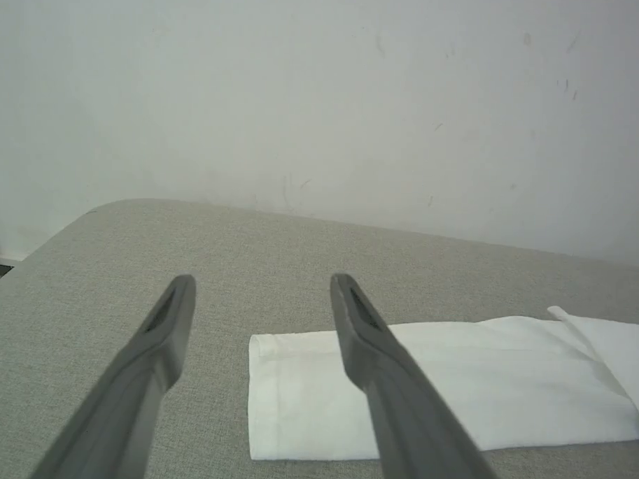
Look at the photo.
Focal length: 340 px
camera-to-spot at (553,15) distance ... 19 in
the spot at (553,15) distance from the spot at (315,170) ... 16 in
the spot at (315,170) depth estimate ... 24 in
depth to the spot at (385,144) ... 23 in
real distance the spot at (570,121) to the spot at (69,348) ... 28 in
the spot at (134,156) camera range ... 24 in
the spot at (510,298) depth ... 15 in
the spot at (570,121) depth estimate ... 22 in
